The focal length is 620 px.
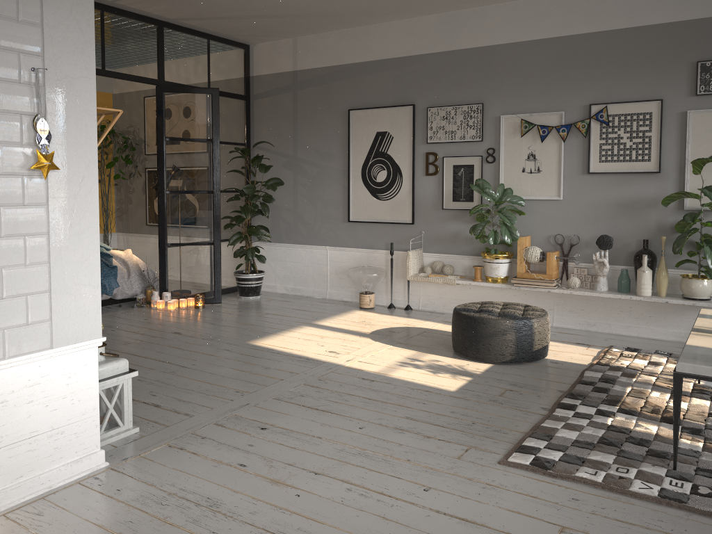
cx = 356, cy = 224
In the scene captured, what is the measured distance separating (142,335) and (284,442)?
2656 millimetres

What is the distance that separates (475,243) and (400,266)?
89 centimetres

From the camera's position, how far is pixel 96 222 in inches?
107

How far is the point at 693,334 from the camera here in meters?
3.20

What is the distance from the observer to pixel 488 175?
594 cm

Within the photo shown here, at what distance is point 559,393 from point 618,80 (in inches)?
113

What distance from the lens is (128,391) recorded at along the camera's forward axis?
124 inches

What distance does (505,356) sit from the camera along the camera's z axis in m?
4.38

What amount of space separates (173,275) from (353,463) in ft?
13.8

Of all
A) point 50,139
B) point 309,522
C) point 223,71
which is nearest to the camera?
point 309,522

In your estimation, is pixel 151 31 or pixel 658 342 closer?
pixel 658 342

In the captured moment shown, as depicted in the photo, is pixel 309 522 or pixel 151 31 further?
pixel 151 31

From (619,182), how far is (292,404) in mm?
3452

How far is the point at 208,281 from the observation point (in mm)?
6622

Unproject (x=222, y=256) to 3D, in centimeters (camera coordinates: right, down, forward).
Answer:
(-157, 37, 726)

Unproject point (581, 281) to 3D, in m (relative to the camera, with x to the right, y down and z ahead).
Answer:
(1.99, 0.50, 5.44)

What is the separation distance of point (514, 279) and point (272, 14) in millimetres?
3510

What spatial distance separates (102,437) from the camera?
3.04 meters

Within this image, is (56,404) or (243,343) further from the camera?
(243,343)

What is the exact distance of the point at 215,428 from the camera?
3238 millimetres

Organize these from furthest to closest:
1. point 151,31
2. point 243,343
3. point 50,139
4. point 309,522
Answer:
point 151,31 > point 243,343 > point 50,139 > point 309,522

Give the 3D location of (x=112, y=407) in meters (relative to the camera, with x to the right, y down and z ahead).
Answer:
(-1.22, 0.91, 3.09)

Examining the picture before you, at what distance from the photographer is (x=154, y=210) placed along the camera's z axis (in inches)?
338
